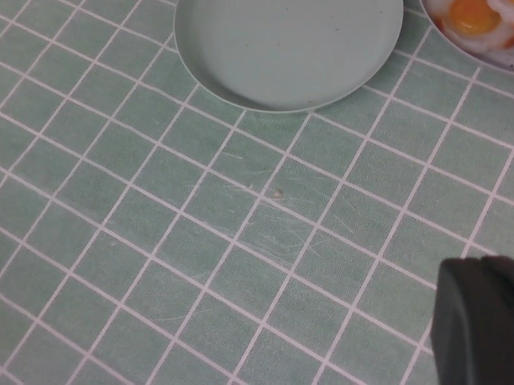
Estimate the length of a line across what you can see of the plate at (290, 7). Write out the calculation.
Physical span: about 18.8 cm
Opposite edges: (174, 17), (402, 17)
Apparent span = 402 - 174 = 228 px
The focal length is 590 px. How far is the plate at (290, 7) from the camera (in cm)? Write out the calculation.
Distance = focal length * physical span / apparent span = 590 * 18.8 / 228 = 48.6 cm
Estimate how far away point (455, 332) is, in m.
0.09
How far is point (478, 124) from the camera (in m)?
0.45
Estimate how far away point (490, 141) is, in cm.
43.9
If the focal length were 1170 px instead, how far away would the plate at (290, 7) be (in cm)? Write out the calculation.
Distance = focal length * physical span / apparent span = 1170 * 18.8 / 228 = 96.5 cm
